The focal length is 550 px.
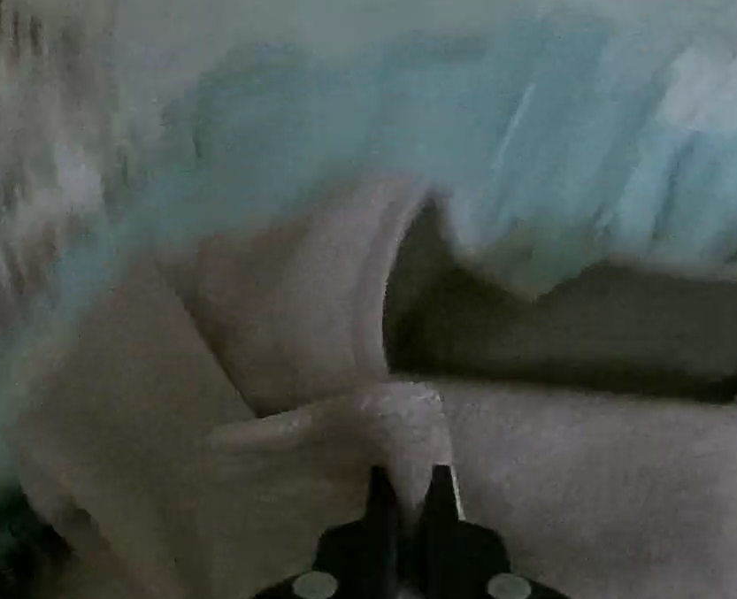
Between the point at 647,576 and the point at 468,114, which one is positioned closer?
the point at 647,576

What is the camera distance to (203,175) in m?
0.406

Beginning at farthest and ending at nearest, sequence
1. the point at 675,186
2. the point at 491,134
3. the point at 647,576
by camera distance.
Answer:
the point at 491,134, the point at 675,186, the point at 647,576

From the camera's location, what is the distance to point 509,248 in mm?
226

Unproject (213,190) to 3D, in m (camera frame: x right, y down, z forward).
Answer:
(-0.114, -0.081, 0.384)

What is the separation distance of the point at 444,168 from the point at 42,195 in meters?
0.400

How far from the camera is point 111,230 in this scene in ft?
1.514

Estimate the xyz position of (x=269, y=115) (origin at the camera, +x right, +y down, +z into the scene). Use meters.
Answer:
(-0.077, -0.142, 0.399)

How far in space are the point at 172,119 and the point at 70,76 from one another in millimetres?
191

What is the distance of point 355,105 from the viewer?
0.345 meters

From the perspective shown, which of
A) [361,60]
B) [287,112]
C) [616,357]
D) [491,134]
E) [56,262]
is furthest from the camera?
[56,262]

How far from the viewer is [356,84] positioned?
13.66 inches

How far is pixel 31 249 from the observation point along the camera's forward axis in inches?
17.54

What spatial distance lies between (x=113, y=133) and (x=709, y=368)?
0.540 m

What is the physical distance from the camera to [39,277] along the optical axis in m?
0.448

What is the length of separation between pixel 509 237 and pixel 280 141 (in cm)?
20.6

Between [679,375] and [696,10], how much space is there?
0.566 feet

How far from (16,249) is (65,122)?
0.493 ft

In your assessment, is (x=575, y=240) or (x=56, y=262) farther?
(x=56, y=262)

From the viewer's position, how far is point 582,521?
13.0 centimetres

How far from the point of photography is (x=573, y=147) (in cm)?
23.1

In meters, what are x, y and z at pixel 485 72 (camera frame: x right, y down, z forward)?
(0.064, -0.131, 0.287)

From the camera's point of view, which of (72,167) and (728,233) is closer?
(728,233)
